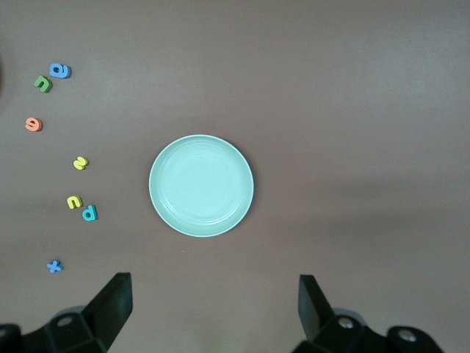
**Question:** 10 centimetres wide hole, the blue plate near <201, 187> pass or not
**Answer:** Nope

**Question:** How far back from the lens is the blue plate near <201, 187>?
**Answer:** 55.8 centimetres or so.

